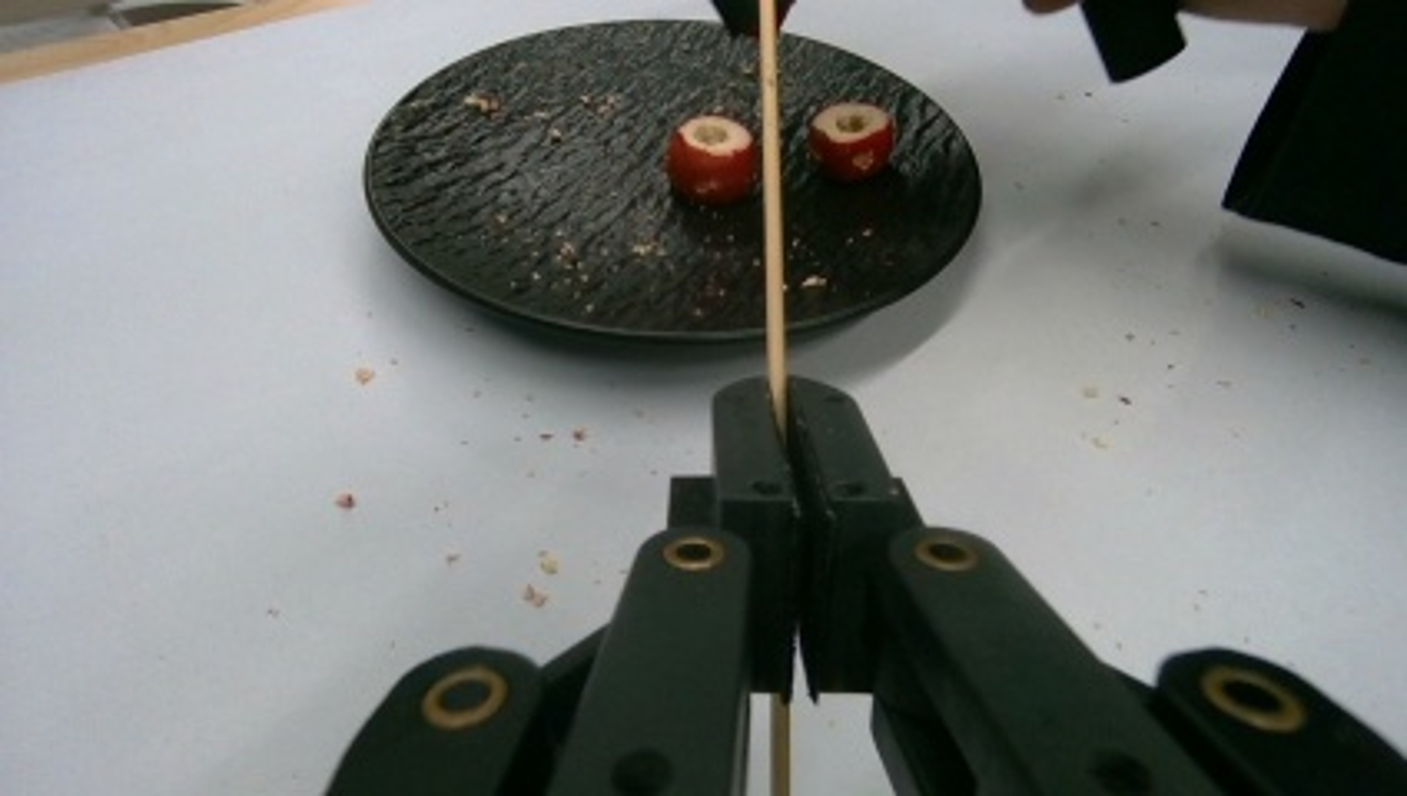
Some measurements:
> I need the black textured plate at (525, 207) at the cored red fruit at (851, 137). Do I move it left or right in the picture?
right
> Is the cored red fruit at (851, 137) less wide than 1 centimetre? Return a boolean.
false
